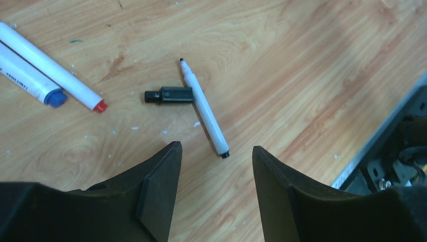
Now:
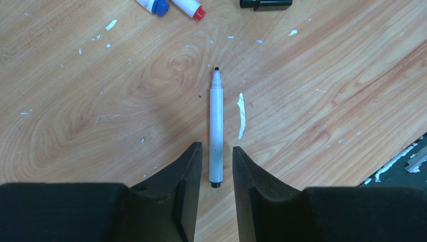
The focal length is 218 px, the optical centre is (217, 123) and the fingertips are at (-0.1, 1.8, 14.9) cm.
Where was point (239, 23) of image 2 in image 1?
[144, 115]
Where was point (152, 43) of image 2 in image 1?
[42, 134]
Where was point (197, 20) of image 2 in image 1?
[98, 112]
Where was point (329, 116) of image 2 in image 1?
[232, 199]
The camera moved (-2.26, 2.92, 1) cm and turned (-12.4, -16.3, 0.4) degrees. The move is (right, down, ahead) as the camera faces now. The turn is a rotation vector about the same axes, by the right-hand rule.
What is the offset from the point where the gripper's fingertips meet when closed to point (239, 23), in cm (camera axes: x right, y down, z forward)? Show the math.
Same point in image 1: (144, 115)
Lens distortion: small
Corrected for the turn = (144, 115) rotated by (12.4, 16.3, -0.4) degrees = (207, 68)
Disparity in y = 68 - 23 = 45 px
Pixels from centre = 68 - 123 = -55 px
Depth = (focal length · move down - pixels from centre · move ahead) / disparity = (218 · 2.92 - (-55) · 1) / 45 = (636.56 - (-55)) / 45 = 691.56 / 45 = 15.4 cm
Right of the camera = (x - centre x) · depth / focal length = (239 - 217) · 15.4 / 218 = 1.6 cm
Down from the camera = (y - centre y) · depth / focal length = (23 - 123) · 15.4 / 218 = -7.1 cm
Offset = (right, down, depth) - fingertips = (1.6, -7.1, 15.4) - (-0.1, 1.8, 14.9) = (1.7, -8.9, 0.5) cm
Between the fingers? no
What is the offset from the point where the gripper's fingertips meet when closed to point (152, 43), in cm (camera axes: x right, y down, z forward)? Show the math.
Same point in image 1: (42, 134)
Lens distortion: small
Corrected for the turn = (42, 134) rotated by (12.4, 16.3, -0.4) degrees = (126, 89)
Disparity in y = 89 - 43 = 46 px
Pixels from centre = 89 - 123 = -34 px
Depth = (focal length · move down - pixels from centre · move ahead) / disparity = (218 · 2.92 - (-34) · 1) / 46 = (636.56 - (-34)) / 46 = 670.56 / 46 = 14.6 cm
Right of the camera = (x - centre x) · depth / focal length = (152 - 217) · 14.6 / 218 = -4.4 cm
Down from the camera = (y - centre y) · depth / focal length = (43 - 123) · 14.6 / 218 = -5.4 cm
Offset = (right, down, depth) - fingertips = (-4.4, -5.4, 14.6) - (-0.1, 1.8, 14.9) = (-4.3, -7.2, -0.3) cm
Between the fingers? no
